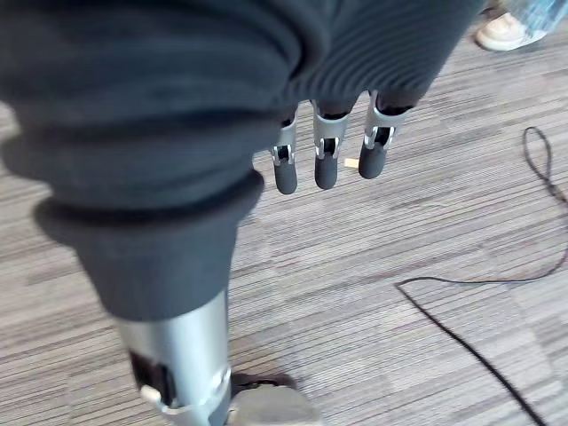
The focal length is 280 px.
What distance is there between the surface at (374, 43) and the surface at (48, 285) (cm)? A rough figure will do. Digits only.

75

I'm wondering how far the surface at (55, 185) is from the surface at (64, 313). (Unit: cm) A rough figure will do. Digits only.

68

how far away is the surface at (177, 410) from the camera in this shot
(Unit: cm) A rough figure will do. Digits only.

9

